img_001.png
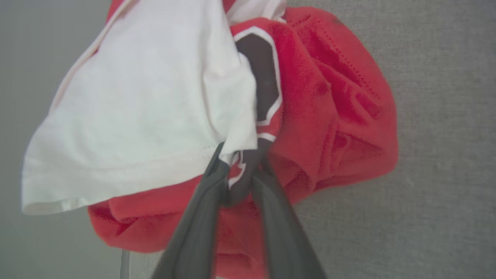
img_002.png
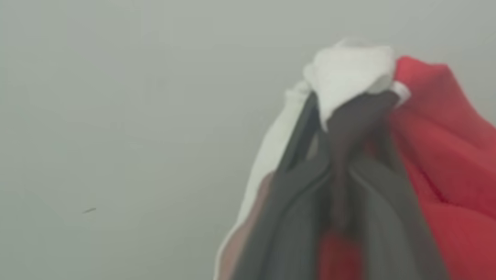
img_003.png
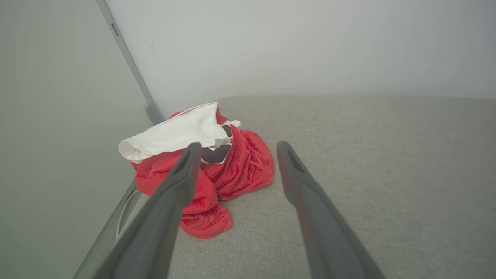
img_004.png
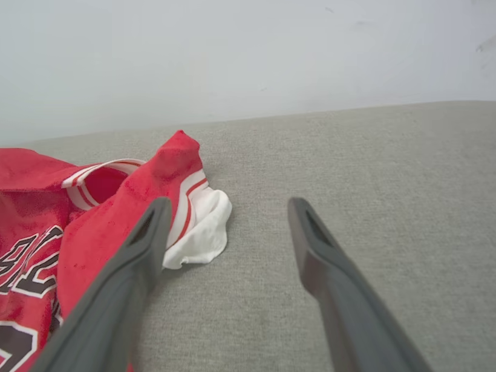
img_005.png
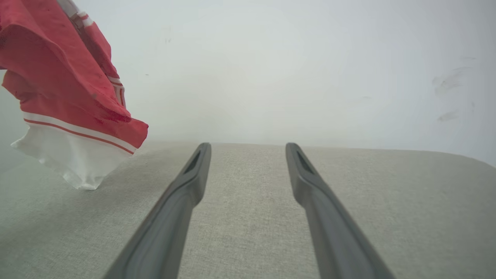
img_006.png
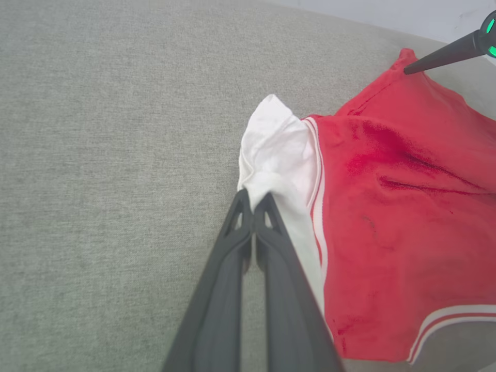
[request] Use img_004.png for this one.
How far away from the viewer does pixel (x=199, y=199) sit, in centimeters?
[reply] 23.7 centimetres
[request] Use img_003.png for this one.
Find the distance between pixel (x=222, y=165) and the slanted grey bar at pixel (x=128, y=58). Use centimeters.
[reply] 59.8 centimetres
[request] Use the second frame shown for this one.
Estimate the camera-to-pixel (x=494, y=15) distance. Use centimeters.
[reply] 49.0 centimetres
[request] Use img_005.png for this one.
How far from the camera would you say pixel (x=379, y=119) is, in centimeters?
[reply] 50.4 centimetres
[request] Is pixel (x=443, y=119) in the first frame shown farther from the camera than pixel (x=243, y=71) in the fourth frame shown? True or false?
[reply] False
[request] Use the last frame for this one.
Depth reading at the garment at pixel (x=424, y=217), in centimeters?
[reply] 21.7 centimetres
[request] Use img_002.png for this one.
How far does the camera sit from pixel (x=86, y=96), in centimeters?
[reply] 45.6 centimetres
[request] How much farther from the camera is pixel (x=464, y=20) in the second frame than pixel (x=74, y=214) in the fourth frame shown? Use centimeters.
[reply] 24.0 centimetres
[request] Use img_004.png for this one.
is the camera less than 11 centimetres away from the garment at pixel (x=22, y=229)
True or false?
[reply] False
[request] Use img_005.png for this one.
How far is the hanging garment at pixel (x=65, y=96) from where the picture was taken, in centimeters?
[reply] 23.2 centimetres
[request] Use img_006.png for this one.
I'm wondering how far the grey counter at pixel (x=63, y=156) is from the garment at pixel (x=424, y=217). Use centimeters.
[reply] 29.3 centimetres
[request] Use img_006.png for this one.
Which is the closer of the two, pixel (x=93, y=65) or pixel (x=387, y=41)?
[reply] Pixel (x=93, y=65)
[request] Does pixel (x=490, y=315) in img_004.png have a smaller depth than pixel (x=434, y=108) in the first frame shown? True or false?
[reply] False
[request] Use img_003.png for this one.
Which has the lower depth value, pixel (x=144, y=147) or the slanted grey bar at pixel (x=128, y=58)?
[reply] Pixel (x=144, y=147)
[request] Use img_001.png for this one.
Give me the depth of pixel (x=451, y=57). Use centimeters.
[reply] 10.2 centimetres
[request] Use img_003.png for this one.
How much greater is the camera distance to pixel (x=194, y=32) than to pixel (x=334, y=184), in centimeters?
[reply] 29.9 centimetres
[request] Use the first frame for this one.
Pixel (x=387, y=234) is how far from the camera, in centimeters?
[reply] 10.3 centimetres
